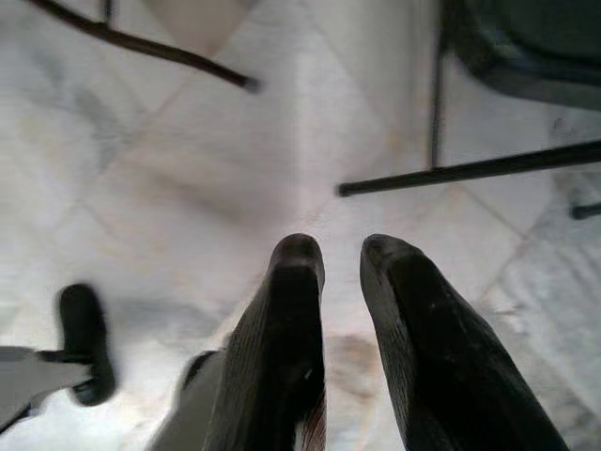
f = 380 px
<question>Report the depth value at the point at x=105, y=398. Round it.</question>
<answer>It's roughly 24 in from the lens.</answer>
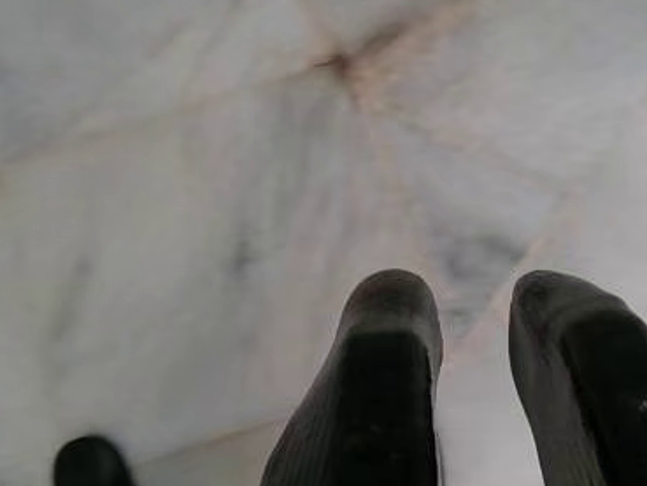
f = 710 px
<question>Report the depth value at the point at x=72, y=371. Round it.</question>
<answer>It's roughly 27 in from the lens.</answer>
